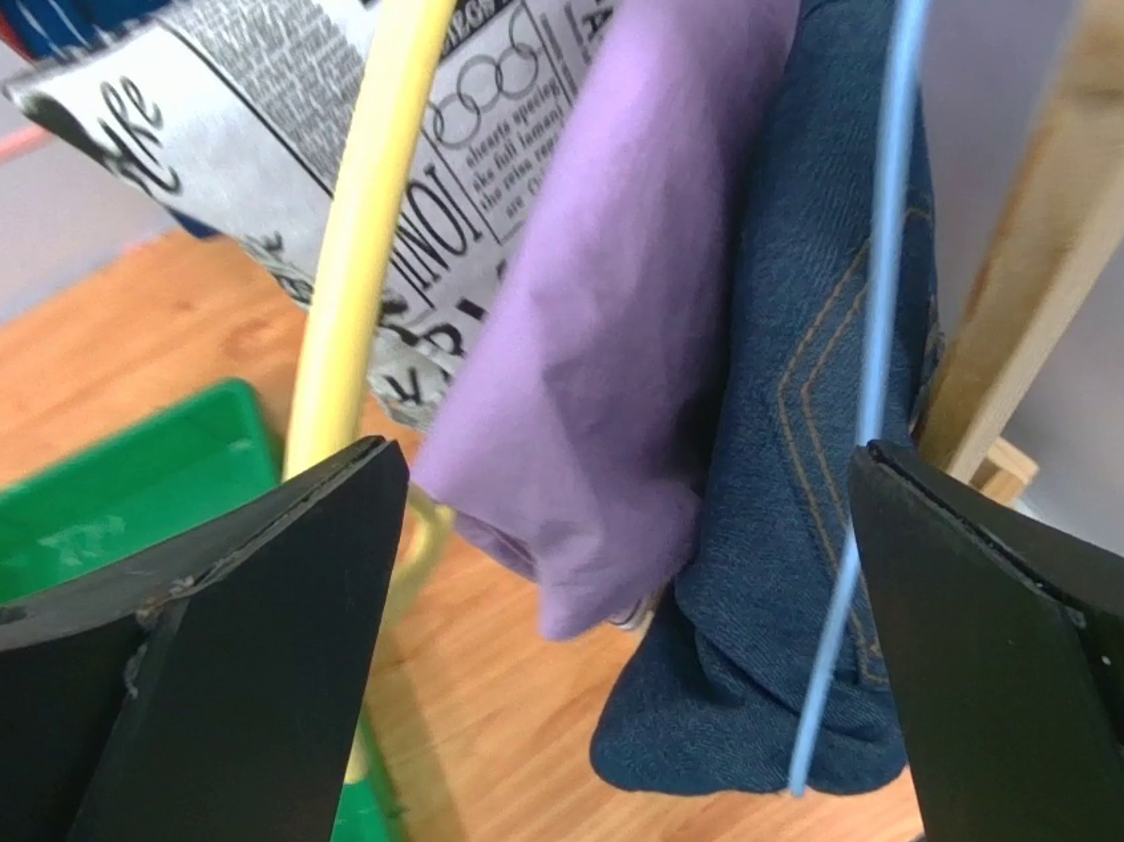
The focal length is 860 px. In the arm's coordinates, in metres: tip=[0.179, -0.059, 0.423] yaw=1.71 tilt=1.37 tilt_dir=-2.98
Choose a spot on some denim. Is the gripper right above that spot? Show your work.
Denim: pixel (707, 695)
Going straight down, the gripper lands at: (670, 610)
Error right in the picture ≈ 0.011 m
Error up in the picture ≈ -0.026 m
Picture right, in the arm's axes = (cos(yaw), sin(yaw)) = (cos(1.71), sin(1.71)) = (-0.139, 0.990)
Picture up, in the arm's axes = (-sin(yaw), cos(yaw)) = (-0.990, -0.139)
Move = error right × picture right + error up × picture up = 0.011 × (-0.139, 0.990) + (-0.026) × (-0.990, -0.139) = (0.024, 0.015) m
New position = tip + move = (0.179, -0.059) + (0.024, 0.015) = (0.203, -0.044) m
Distance to move = √(0.024² + 0.015²) = 0.028 m
Lined up (within 0.02 m)? 0.028 ≥ 0.02, so no
